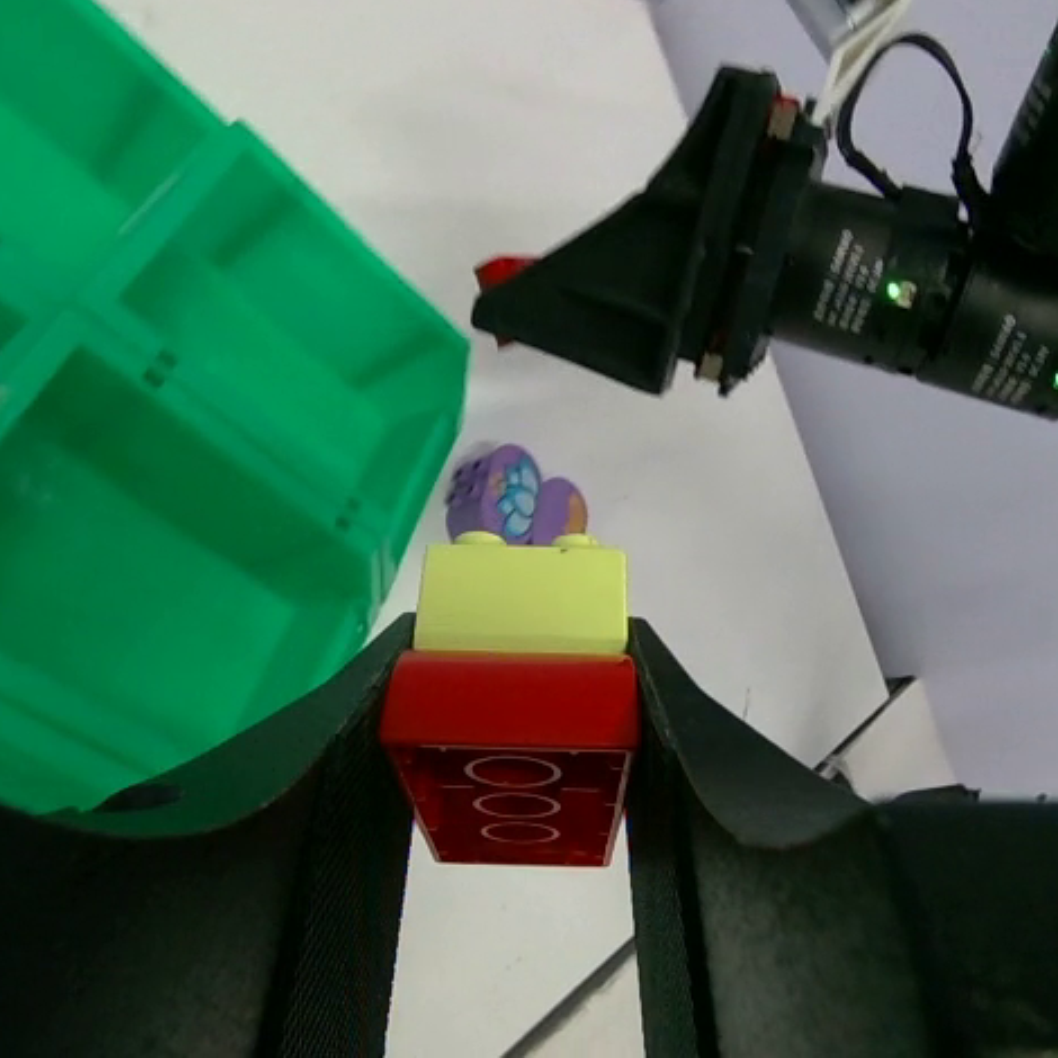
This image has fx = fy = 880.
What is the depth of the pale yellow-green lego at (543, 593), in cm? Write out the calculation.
Actual size ≈ 3.0 cm
Edges: (423, 591), (625, 595)
Apparent size = √((625 − 423)² + (595 − 591)²) = 202 px
Depth = focal length × actual size / apparent size = 880 × 3.0 / 202 = 13.1 cm
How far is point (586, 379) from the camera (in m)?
0.620
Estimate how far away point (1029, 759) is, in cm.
79.5
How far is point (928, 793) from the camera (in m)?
0.753
